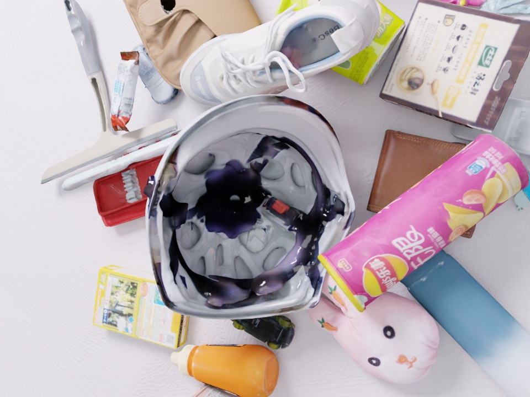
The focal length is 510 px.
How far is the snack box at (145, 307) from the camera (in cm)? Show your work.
Edge pixels: (96, 292), (188, 320)
True span ≈ 13.5 cm
Span in the image = √((188 - 96)² + (320 - 292)²) = 96 px
Depth = focal length × true span / span in the image = 510 × 13.5 / 96 = 71.7 cm
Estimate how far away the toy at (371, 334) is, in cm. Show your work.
Edge pixels: (319, 300), (436, 359)
True span ≈ 15.2 cm
Span in the image = √((436 - 319)² + (359 - 300)²) = 131 px
Depth = focal length × true span / span in the image = 510 × 15.2 / 131 = 59.2 cm
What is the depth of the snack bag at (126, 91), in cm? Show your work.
Edge pixels: (131, 51), (117, 131)
True span ≈ 10.6 cm
Span in the image = √((131 - 117)² + (131 - 51)²) = 81 px
Depth = focal length × true span / span in the image = 510 × 10.6 / 81 = 66.7 cm
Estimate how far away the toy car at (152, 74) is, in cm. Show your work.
Edge pixels: (132, 50), (171, 100)
True span ≈ 8.8 cm
Span in the image = √((171 - 132)² + (100 - 50)²) = 63 px
Depth = focal length × true span / span in the image = 510 × 8.8 / 63 = 71.2 cm
